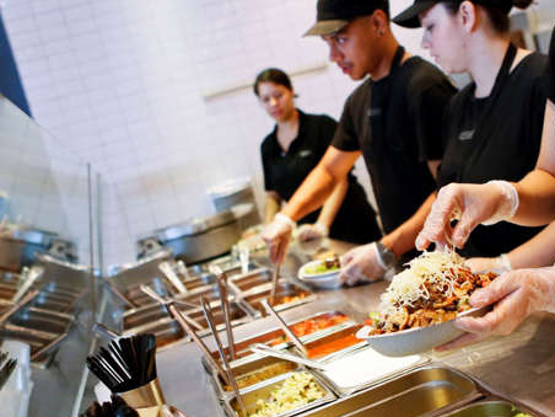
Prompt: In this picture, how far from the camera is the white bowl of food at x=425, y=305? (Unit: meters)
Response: 1.30 m

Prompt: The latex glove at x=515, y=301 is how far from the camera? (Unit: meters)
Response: 1.22 m

